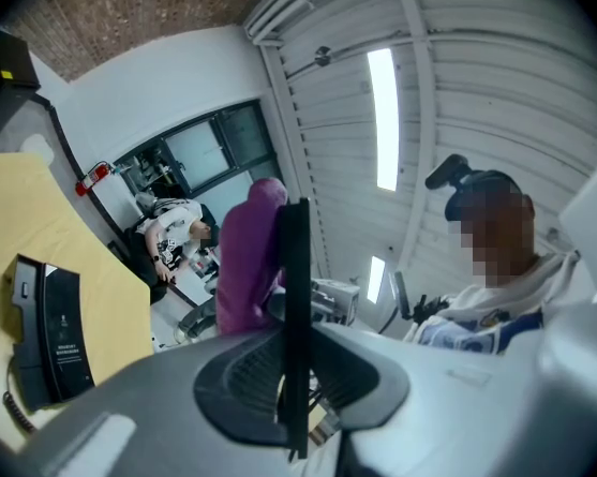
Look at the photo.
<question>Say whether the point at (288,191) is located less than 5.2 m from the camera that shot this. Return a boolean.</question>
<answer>true</answer>
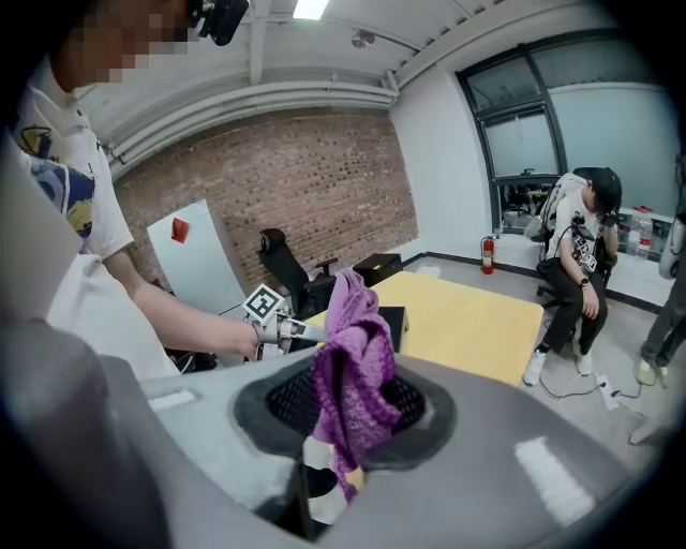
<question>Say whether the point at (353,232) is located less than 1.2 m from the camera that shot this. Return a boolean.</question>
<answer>false</answer>
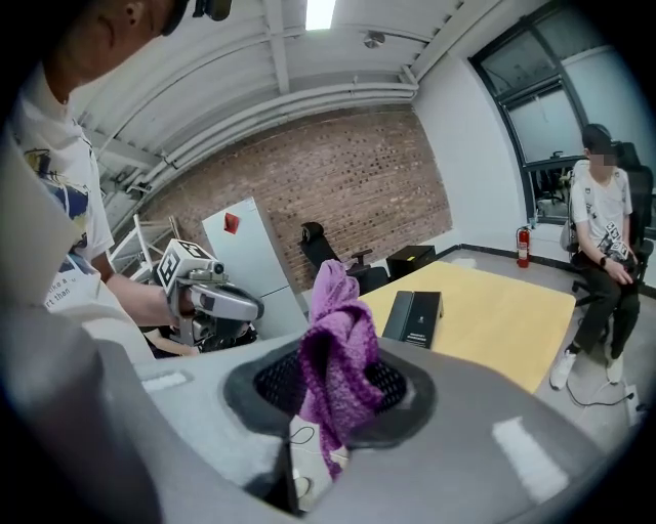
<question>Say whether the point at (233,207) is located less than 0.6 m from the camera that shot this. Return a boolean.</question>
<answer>false</answer>
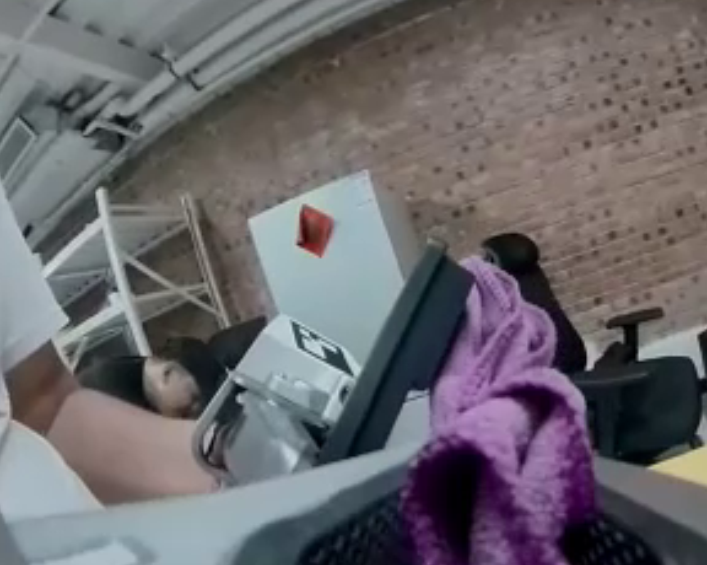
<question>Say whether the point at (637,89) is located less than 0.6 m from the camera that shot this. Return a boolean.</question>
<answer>false</answer>
